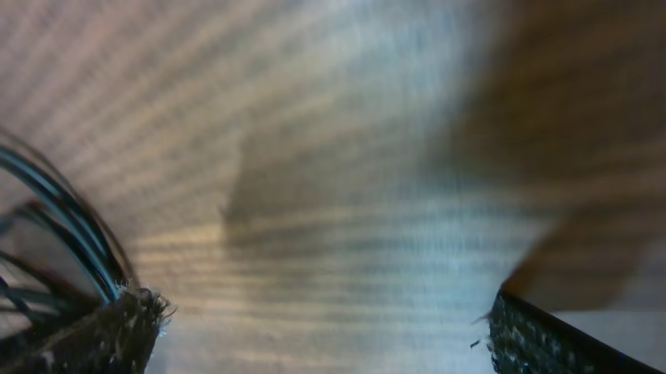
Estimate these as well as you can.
By my estimate, the spot at 131,169 is 13 cm from the camera.
The distance of the spot at 153,197 from the spot at 136,77 is about 5 cm.
Of the spot at 136,77 and the spot at 103,153, the one in front from the camera's view is the spot at 136,77.
Of the spot at 131,191 and the spot at 522,25, the one nearer the lens is the spot at 522,25.
Going straight from the spot at 295,302 to the spot at 522,25 covers 11 cm.
The camera depth at the spot at 295,302 is 13 cm.
The actual distance between the spot at 131,191 and the spot at 131,169 is close to 1 cm.
